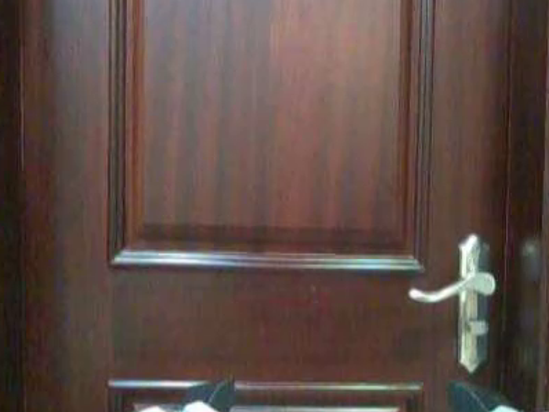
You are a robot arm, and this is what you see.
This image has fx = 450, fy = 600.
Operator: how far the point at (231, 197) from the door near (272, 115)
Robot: 10 centimeters
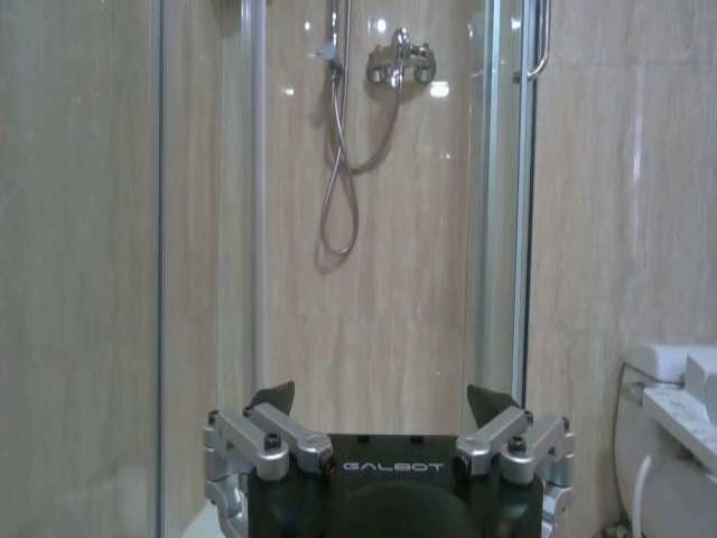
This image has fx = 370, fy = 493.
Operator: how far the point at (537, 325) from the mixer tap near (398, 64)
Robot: 62 centimeters
